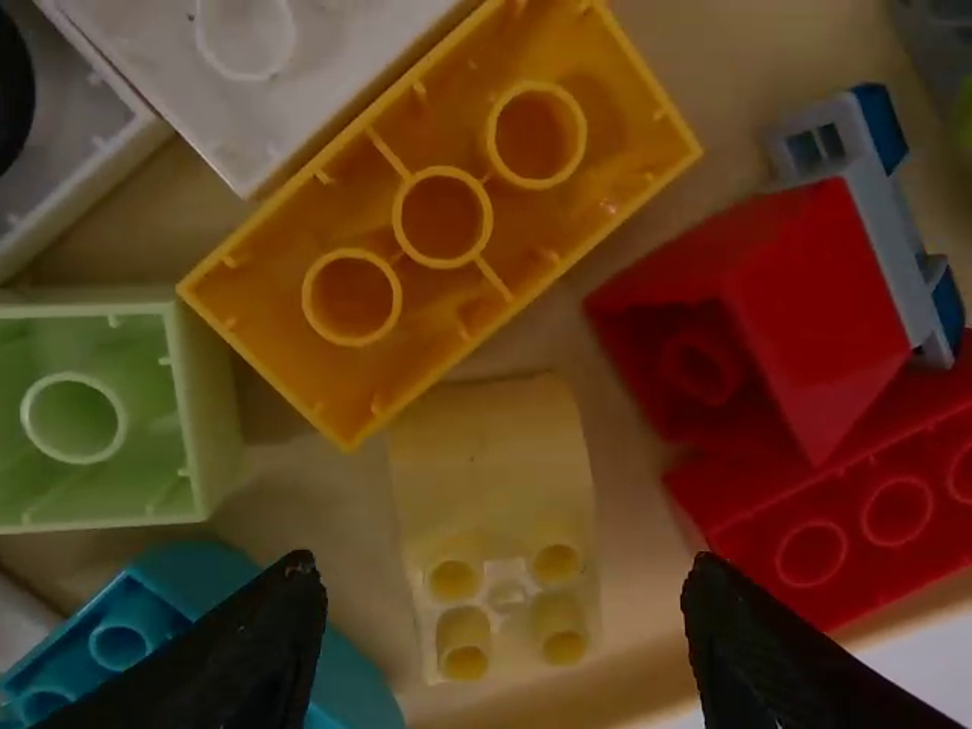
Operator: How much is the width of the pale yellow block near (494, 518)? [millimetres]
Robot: 32 millimetres
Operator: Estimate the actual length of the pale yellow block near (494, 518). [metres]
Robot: 0.052 metres
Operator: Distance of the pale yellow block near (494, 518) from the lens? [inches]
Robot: 3.8 inches
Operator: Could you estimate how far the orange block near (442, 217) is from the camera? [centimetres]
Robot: 8.4 centimetres
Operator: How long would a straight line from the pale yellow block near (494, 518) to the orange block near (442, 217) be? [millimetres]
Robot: 48 millimetres
